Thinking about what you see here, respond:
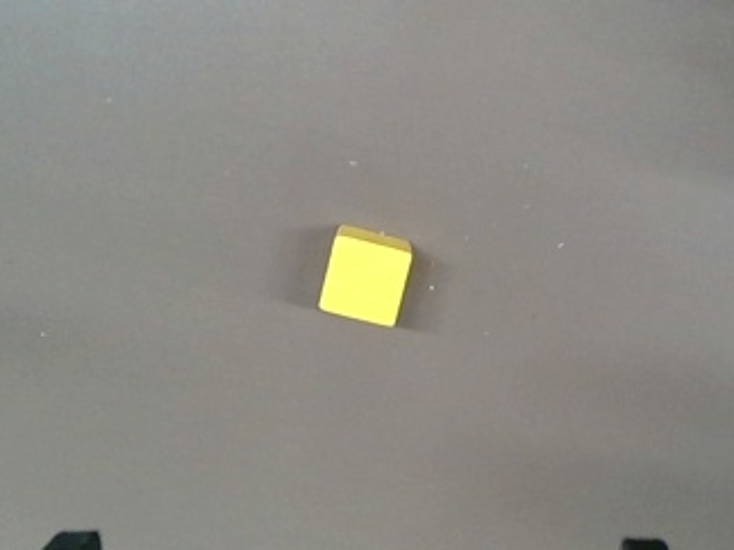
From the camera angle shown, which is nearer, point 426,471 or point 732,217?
point 732,217

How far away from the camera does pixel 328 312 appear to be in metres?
0.616

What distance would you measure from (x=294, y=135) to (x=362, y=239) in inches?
3.55

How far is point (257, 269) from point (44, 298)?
151 millimetres

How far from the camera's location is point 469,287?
606mm

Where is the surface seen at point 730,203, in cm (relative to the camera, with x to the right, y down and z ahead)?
(24.8, -4.9, 58.2)

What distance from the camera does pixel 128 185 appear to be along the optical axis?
609 millimetres

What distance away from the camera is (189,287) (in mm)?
620

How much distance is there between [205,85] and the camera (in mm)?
592

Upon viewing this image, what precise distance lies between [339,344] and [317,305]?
32mm

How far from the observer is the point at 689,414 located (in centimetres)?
61.3

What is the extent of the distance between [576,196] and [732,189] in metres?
0.107

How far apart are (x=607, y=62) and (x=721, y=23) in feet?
0.259

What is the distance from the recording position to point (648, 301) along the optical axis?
0.599 meters

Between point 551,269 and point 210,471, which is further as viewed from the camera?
point 210,471

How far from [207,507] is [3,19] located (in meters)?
0.366

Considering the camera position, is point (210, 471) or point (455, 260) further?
point (210, 471)

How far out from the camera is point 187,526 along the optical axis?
655mm

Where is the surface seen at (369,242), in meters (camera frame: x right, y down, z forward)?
(0.002, -0.021, 0.559)

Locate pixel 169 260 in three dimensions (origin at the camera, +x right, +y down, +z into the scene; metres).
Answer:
(-0.135, -0.010, 0.617)

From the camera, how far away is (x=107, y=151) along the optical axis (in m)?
0.605
